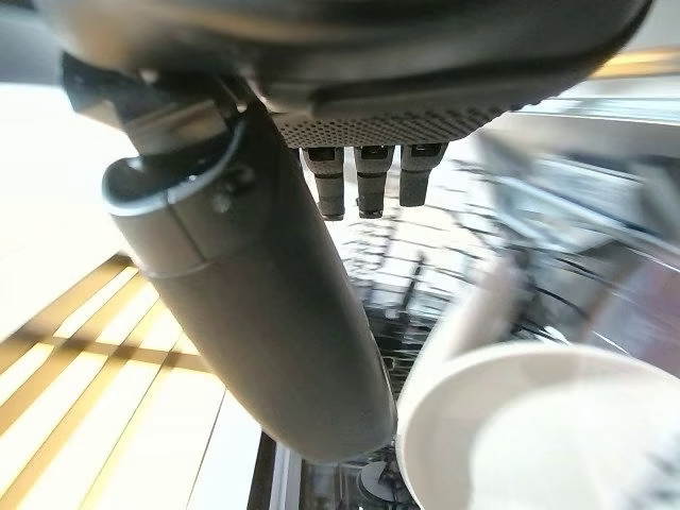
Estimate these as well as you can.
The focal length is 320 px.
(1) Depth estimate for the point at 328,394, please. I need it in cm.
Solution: roughly 8.3 centimetres
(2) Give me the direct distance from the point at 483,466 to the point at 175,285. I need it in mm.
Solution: roughly 326 millimetres
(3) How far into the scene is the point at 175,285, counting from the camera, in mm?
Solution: roughly 63 millimetres
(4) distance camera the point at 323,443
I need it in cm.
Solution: roughly 9.2 centimetres
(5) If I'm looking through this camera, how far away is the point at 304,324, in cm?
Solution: roughly 7.1 centimetres
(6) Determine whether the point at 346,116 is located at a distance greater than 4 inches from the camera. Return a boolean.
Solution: false
